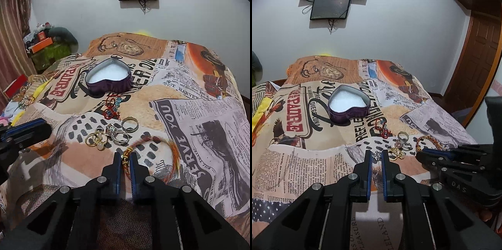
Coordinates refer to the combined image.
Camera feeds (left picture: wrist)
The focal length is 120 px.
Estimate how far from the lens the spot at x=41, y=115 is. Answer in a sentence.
The spot at x=41, y=115 has a depth from the camera of 0.212m.
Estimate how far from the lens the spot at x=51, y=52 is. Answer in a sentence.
The spot at x=51, y=52 has a depth from the camera of 1.112m.
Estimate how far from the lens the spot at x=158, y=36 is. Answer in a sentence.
The spot at x=158, y=36 has a depth from the camera of 1.020m.
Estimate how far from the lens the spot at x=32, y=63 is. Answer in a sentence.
The spot at x=32, y=63 has a depth from the camera of 1.180m.
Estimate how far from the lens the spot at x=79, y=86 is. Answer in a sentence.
The spot at x=79, y=86 has a depth from the camera of 0.279m.
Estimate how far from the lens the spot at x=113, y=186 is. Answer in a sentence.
The spot at x=113, y=186 has a depth from the camera of 0.073m.
